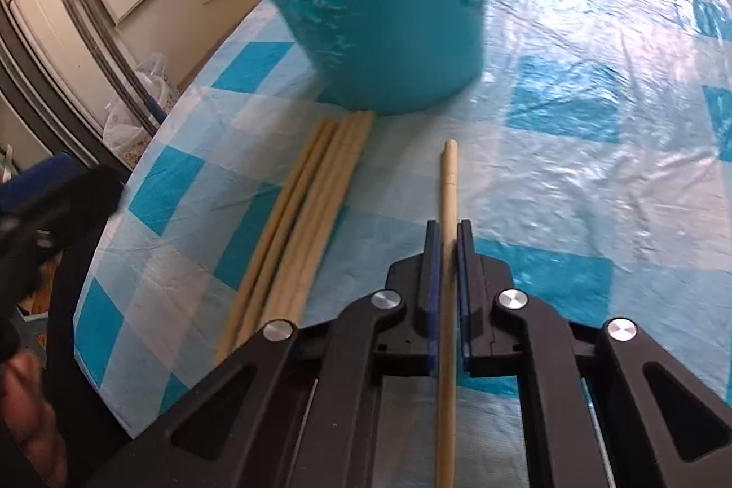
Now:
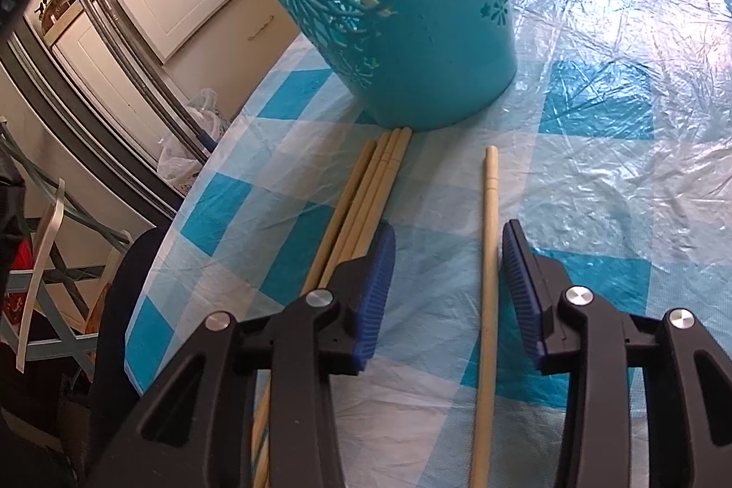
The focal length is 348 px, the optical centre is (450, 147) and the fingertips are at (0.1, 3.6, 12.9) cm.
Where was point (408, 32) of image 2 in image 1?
[386, 13]
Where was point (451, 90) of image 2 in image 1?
[420, 76]
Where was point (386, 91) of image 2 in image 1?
[352, 71]
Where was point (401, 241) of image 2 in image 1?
[364, 229]
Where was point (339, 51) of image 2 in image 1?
[311, 26]
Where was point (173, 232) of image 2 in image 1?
[121, 208]
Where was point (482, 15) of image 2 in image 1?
[461, 4]
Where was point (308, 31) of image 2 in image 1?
[281, 2]
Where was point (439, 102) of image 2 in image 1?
[406, 87]
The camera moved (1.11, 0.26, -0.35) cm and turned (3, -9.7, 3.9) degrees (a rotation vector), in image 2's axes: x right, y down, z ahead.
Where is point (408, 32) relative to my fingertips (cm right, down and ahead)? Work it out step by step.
In image 1: (386, 13)
Lens distortion: too large to triangulate
Depth: about 13.6 cm
Right of the camera: about -1.7 cm
Down from the camera: about -4.7 cm
Offset = (right, down, depth) - fingertips = (-1.7, -4.7, 13.6) - (0.1, 3.6, 12.9) = (-1.8, -8.3, 0.7) cm
Between the fingers? no
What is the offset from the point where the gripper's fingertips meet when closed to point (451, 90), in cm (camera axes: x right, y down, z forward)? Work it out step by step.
In image 1: (420, 76)
Lens distortion: small
With the camera's turn undone = (420, 76) rotated by (-3, 9.7, -3.9) degrees = (475, 95)
Parallax in x = 475 - 451 = 24 px
Pixels from centre = 475 - 450 = 25 px
Depth = (focal length * move right - pixels from centre * move ahead) / parallax = (348 * 1.11 - 25 * (-0.35)) / 24 = (386.28 - (-8.75)) / 24 = 395.03 / 24 = 16.5 cm
Right of the camera = (x - centre x) * depth / focal length = (451 - 450) * 16.5 / 348 = 0.0 cm
Down from the camera = (y - centre y) * depth / focal length = (90 - 147) * 16.5 / 348 = -2.7 cm
Offset = (right, down, depth) - fingertips = (0.0, -2.7, 16.5) - (0.1, 3.6, 12.9) = (-0.1, -6.3, 3.6) cm
Between the fingers? no
